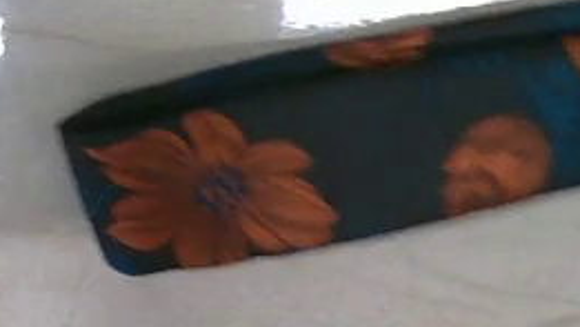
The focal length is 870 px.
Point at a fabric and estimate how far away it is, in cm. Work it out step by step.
Position in the image: (298, 150)
Edge pixels: (484, 18), (516, 202)
Apparent size = √((516 − 484)² + (202 − 18)²) = 187 px
True size ≈ 3.7 cm
Depth = focal length × true size ÷ apparent size = 870 × 3.7 ÷ 187 = 17.2 cm
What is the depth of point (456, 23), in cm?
17.2
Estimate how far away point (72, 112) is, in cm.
17.7
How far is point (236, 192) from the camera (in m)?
0.165
